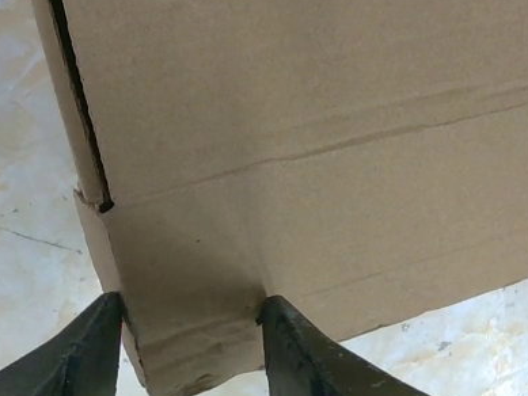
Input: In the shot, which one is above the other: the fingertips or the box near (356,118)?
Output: The box near (356,118)
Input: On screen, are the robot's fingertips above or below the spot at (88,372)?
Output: Above
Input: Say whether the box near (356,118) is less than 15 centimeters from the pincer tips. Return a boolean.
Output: True
